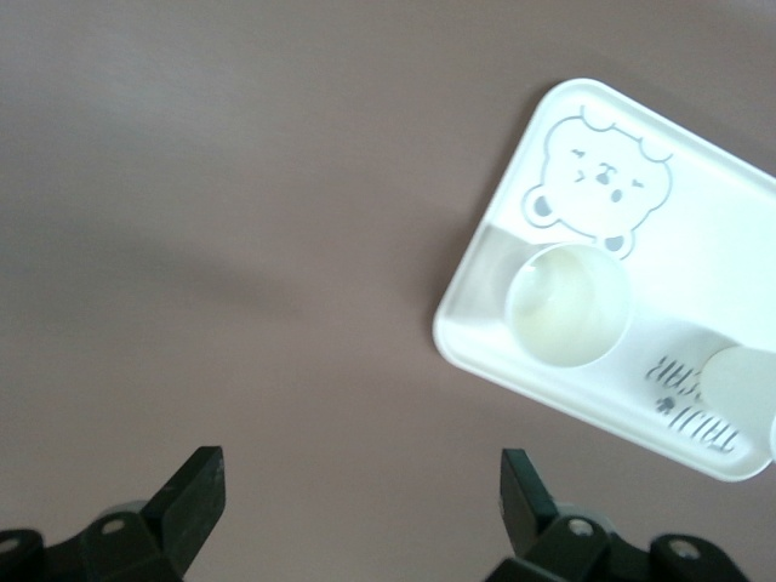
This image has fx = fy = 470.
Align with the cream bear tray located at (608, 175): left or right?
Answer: right
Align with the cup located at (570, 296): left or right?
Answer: right
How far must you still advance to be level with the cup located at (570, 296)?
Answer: approx. 191 mm
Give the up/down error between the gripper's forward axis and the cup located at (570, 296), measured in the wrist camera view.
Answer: 46 mm up
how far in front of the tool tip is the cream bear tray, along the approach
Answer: approx. 189 mm
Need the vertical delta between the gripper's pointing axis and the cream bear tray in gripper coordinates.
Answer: 134 mm up
